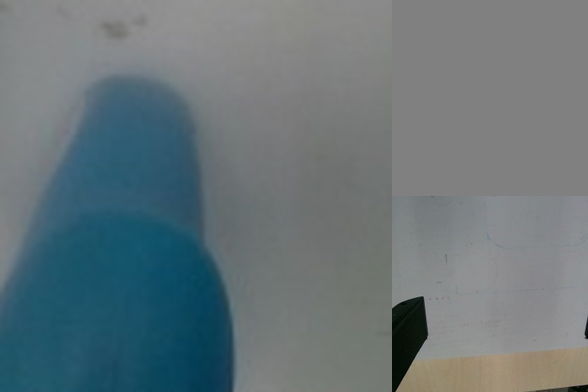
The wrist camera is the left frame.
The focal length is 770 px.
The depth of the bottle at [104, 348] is 5.4 inches.
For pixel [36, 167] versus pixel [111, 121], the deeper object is pixel [36, 167].
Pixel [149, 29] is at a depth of 10.9 inches.
